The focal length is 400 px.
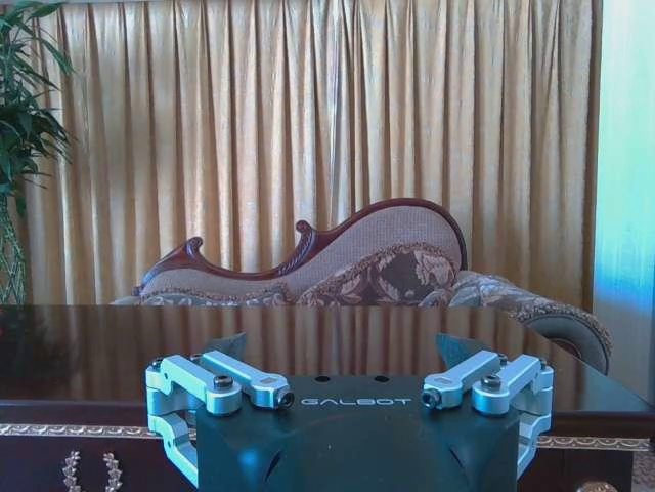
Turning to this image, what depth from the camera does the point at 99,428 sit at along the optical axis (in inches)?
17.03

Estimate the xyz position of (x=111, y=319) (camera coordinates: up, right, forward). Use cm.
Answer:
(-13.7, -41.2, 77.5)

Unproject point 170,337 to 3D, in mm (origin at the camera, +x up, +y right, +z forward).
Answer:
(-143, -245, 642)

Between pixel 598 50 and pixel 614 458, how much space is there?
9.012 ft

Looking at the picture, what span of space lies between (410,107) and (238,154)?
1.12m

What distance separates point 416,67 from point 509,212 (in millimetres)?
1079

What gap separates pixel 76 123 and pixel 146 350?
2549 millimetres

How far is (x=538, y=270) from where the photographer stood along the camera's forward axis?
2.52 metres

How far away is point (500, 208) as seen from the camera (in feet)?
8.25

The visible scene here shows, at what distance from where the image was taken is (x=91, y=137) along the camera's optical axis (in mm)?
2554

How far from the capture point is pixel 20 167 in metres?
1.98

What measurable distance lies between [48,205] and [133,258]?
2.102ft

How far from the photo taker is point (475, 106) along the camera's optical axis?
246.5cm

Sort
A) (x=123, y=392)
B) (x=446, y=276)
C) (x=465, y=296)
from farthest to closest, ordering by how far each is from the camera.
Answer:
(x=446, y=276), (x=465, y=296), (x=123, y=392)

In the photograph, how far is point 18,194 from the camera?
2093mm

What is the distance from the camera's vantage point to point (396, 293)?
1.71m

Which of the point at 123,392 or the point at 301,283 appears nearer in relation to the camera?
the point at 123,392

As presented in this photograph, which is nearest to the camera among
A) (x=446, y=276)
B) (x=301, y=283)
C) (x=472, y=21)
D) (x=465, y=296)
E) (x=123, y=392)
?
(x=123, y=392)

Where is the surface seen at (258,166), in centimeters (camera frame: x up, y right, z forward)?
(52.0, -40.6, 252.3)

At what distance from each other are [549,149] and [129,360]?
2661 mm

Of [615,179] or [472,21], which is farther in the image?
[472,21]

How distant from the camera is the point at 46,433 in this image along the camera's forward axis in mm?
435

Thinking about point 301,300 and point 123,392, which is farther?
point 301,300
